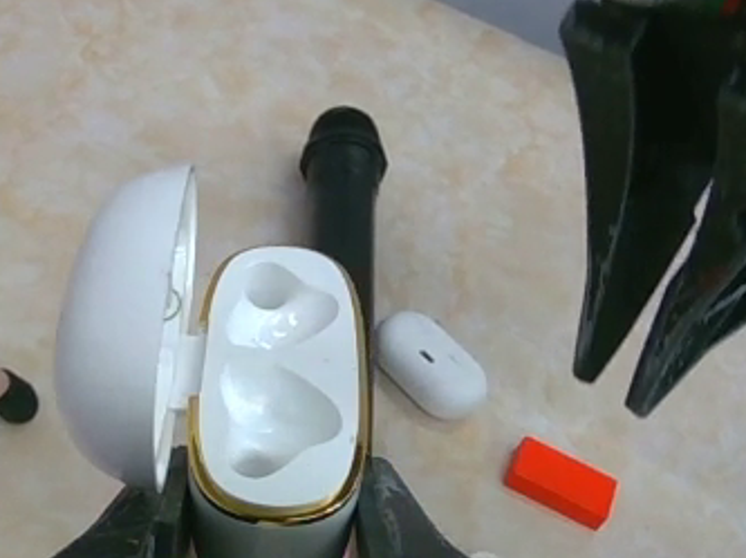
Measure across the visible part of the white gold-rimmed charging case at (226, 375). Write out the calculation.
Real size ≈ 4.8 cm
Edges: (87, 234), (353, 504)
Apparent size = √((353 − 87)² + (504 − 234)²) = 379 px
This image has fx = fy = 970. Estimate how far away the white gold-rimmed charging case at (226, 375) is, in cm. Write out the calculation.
Distance = focal length × real size ÷ apparent size = 970 × 4.8 ÷ 379 = 12.3 cm
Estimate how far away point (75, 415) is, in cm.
11.8
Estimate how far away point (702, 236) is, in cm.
25.4
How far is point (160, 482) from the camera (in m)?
0.12
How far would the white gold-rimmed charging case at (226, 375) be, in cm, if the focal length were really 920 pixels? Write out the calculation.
Distance = focal length × real size ÷ apparent size = 920 × 4.8 ÷ 379 = 11.7 cm
